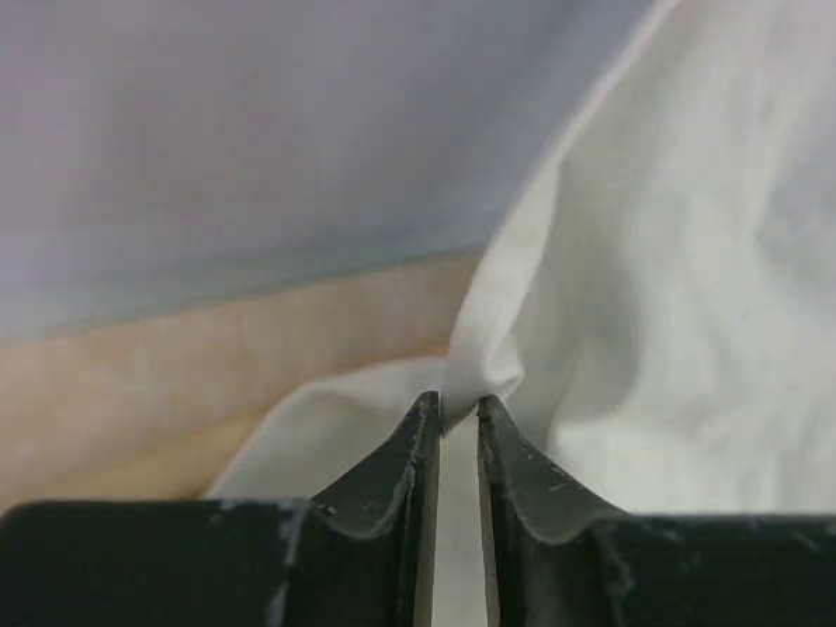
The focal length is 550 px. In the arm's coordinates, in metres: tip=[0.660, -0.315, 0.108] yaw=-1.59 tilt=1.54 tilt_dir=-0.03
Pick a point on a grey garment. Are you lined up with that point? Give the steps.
Grey garment: at (201, 148)
Where the gripper would land if lowered straight down: (460, 408)
Gap right in the image ~ -0.098 m
Gap up in the image ~ 0.116 m
Image right, in the arm's axes = (cos(yaw), sin(yaw)) = (cos(-1.59), sin(-1.59)) = (-0.019, -1.000)
Image up, in the arm's axes = (-sin(yaw), cos(yaw)) = (1.000, -0.019)
Move = gap right * image right + gap up * image up = -0.098 * (-0.019, -1.000) + 0.116 * (1.000, -0.019) = (0.118, 0.096) m
New position = tip + move = (0.660, -0.315) + (0.118, 0.096) = (0.778, -0.219) m
Length of the move = sqrt(0.118**2 + 0.096**2) = 0.152 m
Lined up (within 0.02 m)? 0.152 >= 0.02, so no
